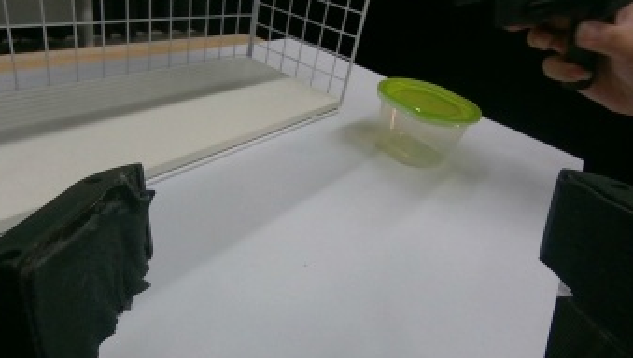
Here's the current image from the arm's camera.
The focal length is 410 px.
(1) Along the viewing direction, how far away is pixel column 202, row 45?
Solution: 57.8 centimetres
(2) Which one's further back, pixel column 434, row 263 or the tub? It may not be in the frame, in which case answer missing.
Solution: the tub
